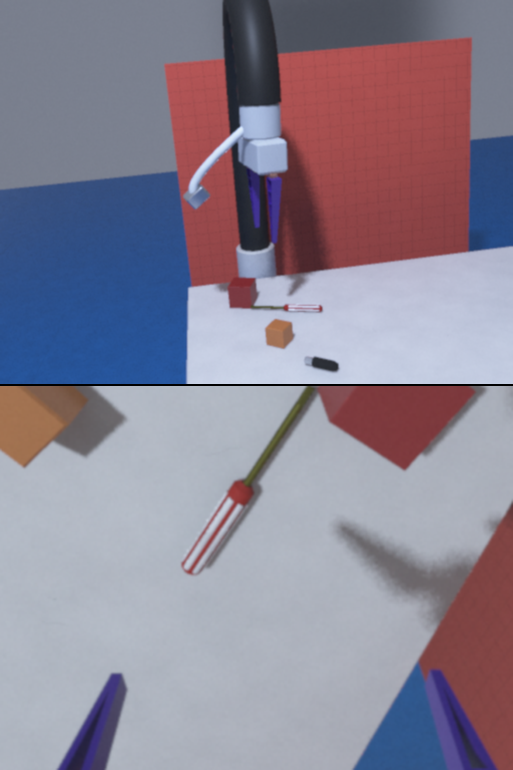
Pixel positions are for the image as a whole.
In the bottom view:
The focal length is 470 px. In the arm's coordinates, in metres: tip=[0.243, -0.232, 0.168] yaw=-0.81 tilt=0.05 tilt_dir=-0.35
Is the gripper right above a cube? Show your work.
Cube: pixel (22, 406)
Going straight down, the gripper lands at: (262, 443)
Offset right in the image ≈ -0.100 m
Offset up in the image ≈ 0.034 m
Image right, in the arm's axes = (cos(yaw), sin(yaw)) = (cos(-0.81), sin(-0.81)) = (0.689, -0.724)
Image up, in the arm's axes = (-sin(yaw), cos(yaw)) = (0.724, 0.689)
Move = offset right × image right + offset up × image up = -0.100 × (0.689, -0.724) + 0.034 × (0.724, 0.689) = (-0.044, 0.096) m
Target = tip + move = (0.243, -0.232) + (-0.044, 0.096) = (0.199, -0.136) m
Length of the move = √((-0.044)² + 0.096²) = 0.106 m
Lined up (within 0.02 m)? 0.106 ≥ 0.02, so no
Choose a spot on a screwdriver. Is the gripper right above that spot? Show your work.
Screwdriver: pixel (235, 501)
Going straight down, the gripper lands at: (262, 443)
Offset right in the image ≈ -0.016 m
Offset up in the image ≈ -0.027 m
Image right, in the arm's axes = (cos(yaw), sin(yaw)) = (cos(-0.81), sin(-0.81)) = (0.689, -0.724)
Image up, in the arm's axes = (-sin(yaw), cos(yaw)) = (0.724, 0.689)
Move = offset right × image right + offset up × image up = -0.016 × (0.689, -0.724) + (-0.027) × (0.724, 0.689) = (-0.031, -0.007) m
Target = tip + move = (0.243, -0.232) + (-0.031, -0.007) = (0.212, -0.239) m
Length of the move = √((-0.031)² + (-0.007)²) = 0.032 m
Lined up (within 0.02 m)? 0.032 ≥ 0.02, so no
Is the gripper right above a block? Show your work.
Block: pixel (391, 392)
Going straight down, the gripper lands at: (262, 443)
Offset right in the image ≈ 0.052 m
Offset up in the image ≈ 0.042 m
Image right, in the arm's axes = (cos(yaw), sin(yaw)) = (cos(-0.81), sin(-0.81)) = (0.689, -0.724)
Image up, in the arm's axes = (-sin(yaw), cos(yaw)) = (0.724, 0.689)
Move = offset right × image right + offset up × image up = 0.052 × (0.689, -0.724) + 0.042 × (0.724, 0.689) = (0.066, -0.009) m
Target = tip + move = (0.243, -0.232) + (0.066, -0.009) = (0.309, -0.241) m
Length of the move = √(0.066² + (-0.009)²) = 0.067 m
Lined up (within 0.02 m)? 0.067 ≥ 0.02, so no
